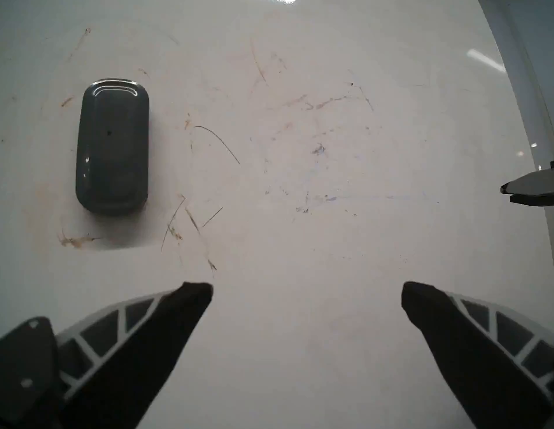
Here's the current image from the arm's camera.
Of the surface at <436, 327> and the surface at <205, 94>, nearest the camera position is the surface at <436, 327>.
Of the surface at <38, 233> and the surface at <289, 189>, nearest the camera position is the surface at <38, 233>.
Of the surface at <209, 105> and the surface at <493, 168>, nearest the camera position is the surface at <209, 105>.
